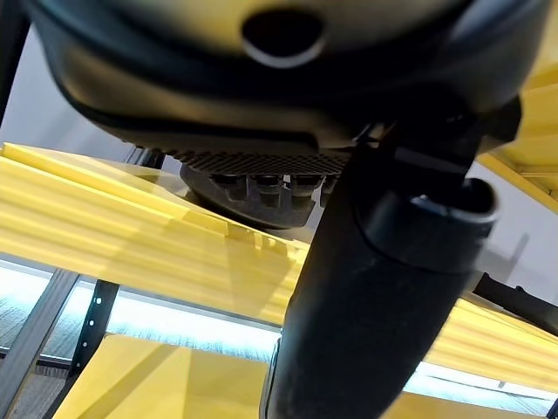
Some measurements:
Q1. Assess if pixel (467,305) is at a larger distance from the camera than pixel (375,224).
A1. Yes.

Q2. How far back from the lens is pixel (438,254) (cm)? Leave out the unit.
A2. 6.3

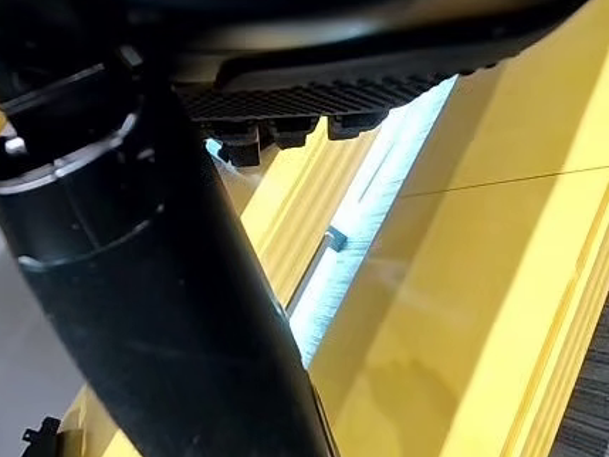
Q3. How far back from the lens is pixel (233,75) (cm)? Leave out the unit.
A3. 6.5

